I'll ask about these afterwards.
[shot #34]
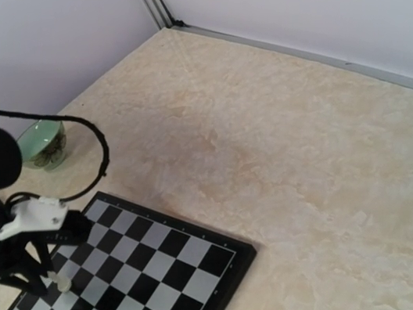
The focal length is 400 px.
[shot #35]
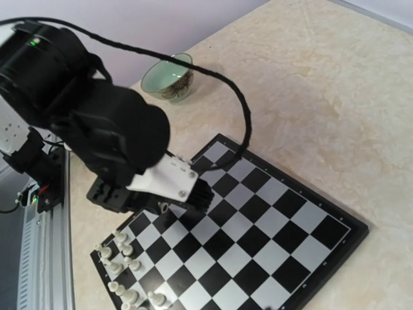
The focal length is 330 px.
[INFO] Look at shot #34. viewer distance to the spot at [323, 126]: 513 mm
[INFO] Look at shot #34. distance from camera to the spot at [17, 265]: 392 mm
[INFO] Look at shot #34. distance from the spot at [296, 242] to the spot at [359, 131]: 169 mm
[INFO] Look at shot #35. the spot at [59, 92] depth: 284 mm
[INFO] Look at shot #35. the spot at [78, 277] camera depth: 489 mm
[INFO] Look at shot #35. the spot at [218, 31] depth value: 871 mm
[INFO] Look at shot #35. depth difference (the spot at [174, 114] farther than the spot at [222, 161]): 171 mm
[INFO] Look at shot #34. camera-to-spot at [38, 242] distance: 440 mm
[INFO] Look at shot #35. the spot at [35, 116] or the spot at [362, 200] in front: The spot at [35, 116]
